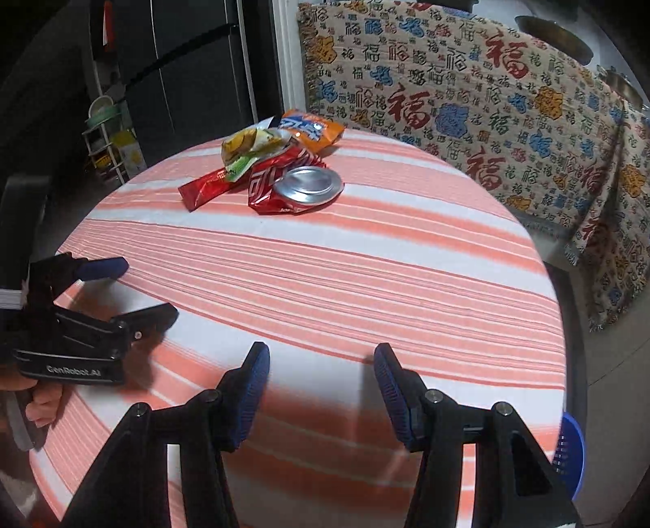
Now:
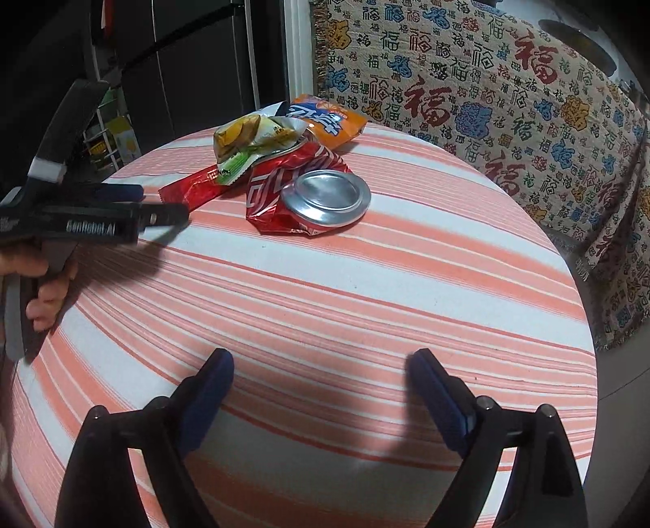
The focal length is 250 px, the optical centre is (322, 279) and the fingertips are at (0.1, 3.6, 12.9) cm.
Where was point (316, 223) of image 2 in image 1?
[299, 203]
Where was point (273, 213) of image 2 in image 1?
[268, 200]
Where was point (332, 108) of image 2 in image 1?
[315, 119]
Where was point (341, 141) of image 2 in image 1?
[323, 145]
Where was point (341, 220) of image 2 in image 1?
[318, 200]
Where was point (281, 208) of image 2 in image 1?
[274, 195]
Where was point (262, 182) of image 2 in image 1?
[259, 177]
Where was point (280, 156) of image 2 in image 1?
[272, 157]
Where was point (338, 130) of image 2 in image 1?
[320, 137]
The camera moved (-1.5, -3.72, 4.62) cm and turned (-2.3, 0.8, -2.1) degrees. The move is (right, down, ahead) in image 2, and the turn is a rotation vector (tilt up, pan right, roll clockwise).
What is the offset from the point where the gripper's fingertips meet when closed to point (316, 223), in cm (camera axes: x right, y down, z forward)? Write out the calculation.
Match in image 1: (299, 203)
Lens distortion: too large to triangulate
Depth ≈ 15.5 cm
Right of the camera = (x - centre x) × depth / focal length = (316 - 322) × 15.5 / 250 = -0.4 cm
Down from the camera = (y - centre y) × depth / focal length = (223 - 279) × 15.5 / 250 = -3.5 cm
From the fingertips = (right, down, depth) - fingertips = (-0.4, -3.5, 15.5) - (0.1, 3.6, 12.9) = (-0.5, -7.1, 2.6) cm
Between the fingers? no
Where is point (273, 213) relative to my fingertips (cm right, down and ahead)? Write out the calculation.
Match in image 1: (268, 200)
Lens distortion: too large to triangulate
Depth ≈ 16.5 cm
Right of the camera ≈ -3.3 cm
Down from the camera ≈ -4.5 cm
From the fingertips = (right, down, depth) - fingertips = (-3.3, -4.5, 16.5) - (0.1, 3.6, 12.9) = (-3.4, -8.1, 3.6) cm
Between the fingers? no
